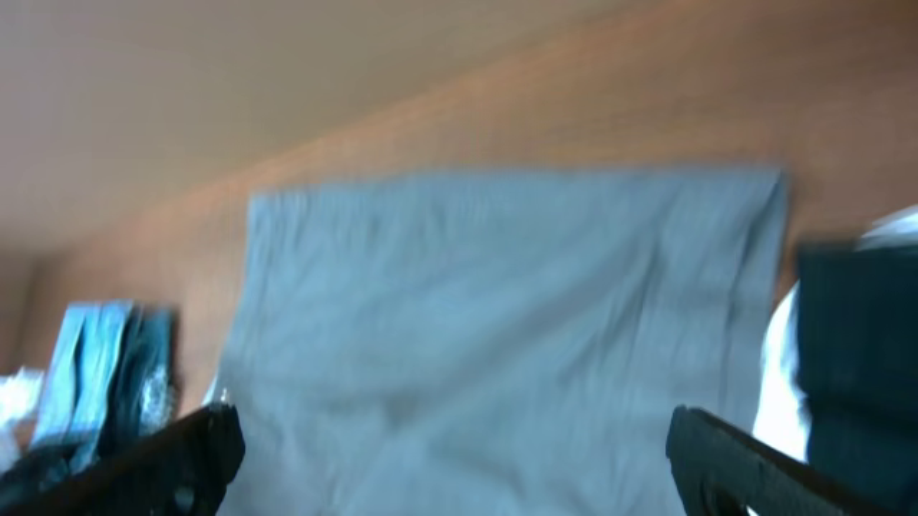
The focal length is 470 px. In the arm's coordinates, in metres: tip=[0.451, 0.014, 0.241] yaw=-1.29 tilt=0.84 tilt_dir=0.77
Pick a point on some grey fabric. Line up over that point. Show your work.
Grey fabric: pixel (489, 316)
Where the gripper would land: (630, 405)
Error right in the picture ≈ -0.102 m
Error up in the picture ≈ 0.067 m
Picture right, in the arm's axes = (cos(yaw), sin(yaw)) = (cos(-1.29), sin(-1.29)) = (0.277, -0.961)
Picture up, in the arm's axes = (-sin(yaw), cos(yaw)) = (0.961, 0.277)
Move = error right * picture right + error up * picture up = -0.102 * (0.277, -0.961) + 0.067 * (0.961, 0.277) = (0.036, 0.117) m
New position = tip + move = (0.451, 0.014) + (0.036, 0.117) = (0.487, 0.131) m
Distance to move = sqrt(0.036^2 + 0.117^2) = 0.122 m
Lined up to begin with (within 0.02 m)? 0.122 >= 0.02, so no
